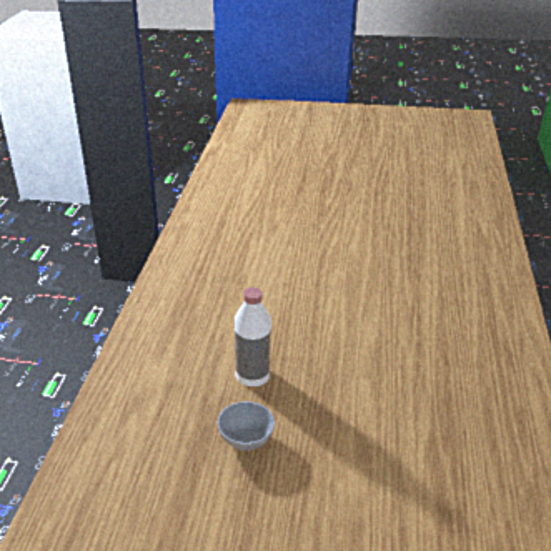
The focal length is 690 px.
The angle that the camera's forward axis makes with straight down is 55°.
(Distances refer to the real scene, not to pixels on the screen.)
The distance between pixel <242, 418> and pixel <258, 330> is 0.145 meters.
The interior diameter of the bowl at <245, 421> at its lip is 0.084 meters.
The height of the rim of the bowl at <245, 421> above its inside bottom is 0.038 meters.
